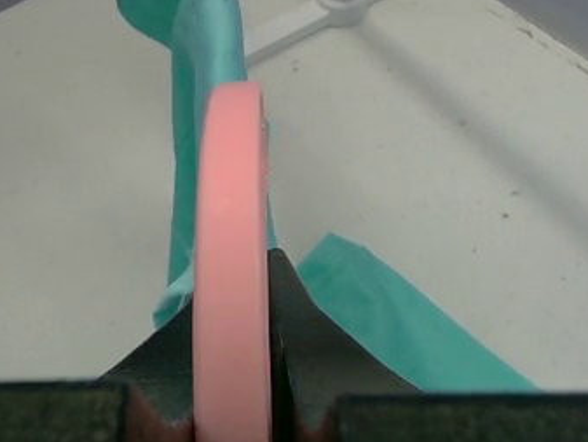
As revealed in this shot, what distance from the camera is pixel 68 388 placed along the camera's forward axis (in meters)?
0.034

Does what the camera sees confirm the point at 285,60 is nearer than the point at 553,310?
No

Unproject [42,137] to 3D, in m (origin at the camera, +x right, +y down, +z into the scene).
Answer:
(-0.257, -0.085, 0.684)

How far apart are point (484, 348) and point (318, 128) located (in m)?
0.260

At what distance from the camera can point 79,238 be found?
0.618 m

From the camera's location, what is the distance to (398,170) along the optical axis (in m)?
0.646

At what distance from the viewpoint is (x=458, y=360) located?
1.777 ft

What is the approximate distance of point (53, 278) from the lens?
1.957ft

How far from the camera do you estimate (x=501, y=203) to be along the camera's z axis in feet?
2.045

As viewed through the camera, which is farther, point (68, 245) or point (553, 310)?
point (68, 245)

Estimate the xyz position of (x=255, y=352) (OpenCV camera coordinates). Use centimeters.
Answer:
(-0.4, 1.5, 7.9)

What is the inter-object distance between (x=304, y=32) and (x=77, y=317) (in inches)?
14.96

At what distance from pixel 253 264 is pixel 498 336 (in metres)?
0.508

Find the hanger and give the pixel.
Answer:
[234,240]

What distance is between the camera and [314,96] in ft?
2.293

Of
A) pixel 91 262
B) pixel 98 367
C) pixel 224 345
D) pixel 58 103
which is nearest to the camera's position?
pixel 224 345

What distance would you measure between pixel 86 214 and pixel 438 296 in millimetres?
324

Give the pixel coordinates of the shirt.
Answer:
(208, 30)

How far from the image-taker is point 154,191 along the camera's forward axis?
64.3 centimetres
